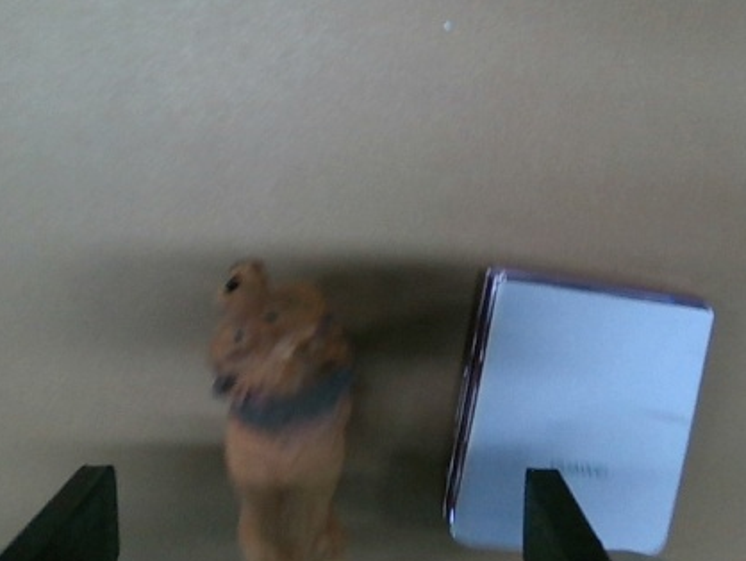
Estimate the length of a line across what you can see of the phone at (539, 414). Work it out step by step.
True span ≈ 7.5 cm
Endpoints: (459, 402), (687, 438)
Span in pixels = √((687 - 459)² + (438 - 402)²) = 231 px
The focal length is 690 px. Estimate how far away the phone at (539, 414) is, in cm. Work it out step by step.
Depth = focal length × true span / span in pixels = 690 × 7.5 / 231 = 22.4 cm
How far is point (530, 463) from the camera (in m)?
0.216
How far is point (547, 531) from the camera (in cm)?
12.9
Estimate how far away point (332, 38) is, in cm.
21.0
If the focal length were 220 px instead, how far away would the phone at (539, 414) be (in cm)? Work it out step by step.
Depth = focal length × true span / span in pixels = 220 × 7.5 / 231 = 7.1 cm
